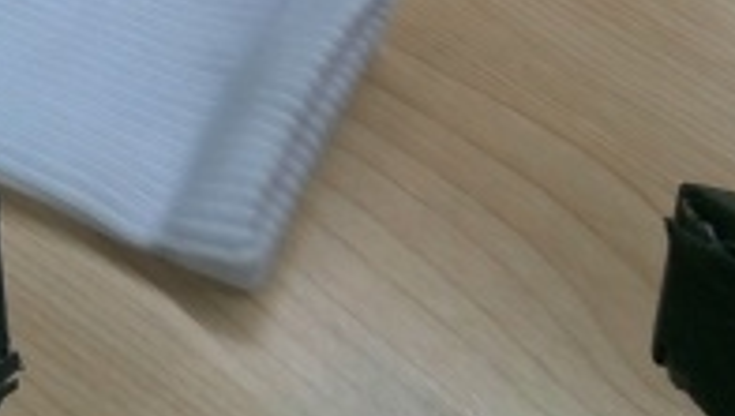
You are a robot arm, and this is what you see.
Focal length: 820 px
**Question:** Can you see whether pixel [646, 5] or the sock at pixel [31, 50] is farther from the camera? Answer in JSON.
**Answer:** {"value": "pixel [646, 5]"}

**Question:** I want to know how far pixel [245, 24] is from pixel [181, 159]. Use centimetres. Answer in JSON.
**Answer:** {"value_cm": 3.3}

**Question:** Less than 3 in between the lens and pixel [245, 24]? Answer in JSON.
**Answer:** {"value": false}

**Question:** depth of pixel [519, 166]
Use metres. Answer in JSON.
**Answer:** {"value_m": 0.178}

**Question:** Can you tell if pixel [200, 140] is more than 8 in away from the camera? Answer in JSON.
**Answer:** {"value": false}

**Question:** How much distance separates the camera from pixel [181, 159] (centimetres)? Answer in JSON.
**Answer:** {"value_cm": 16.2}

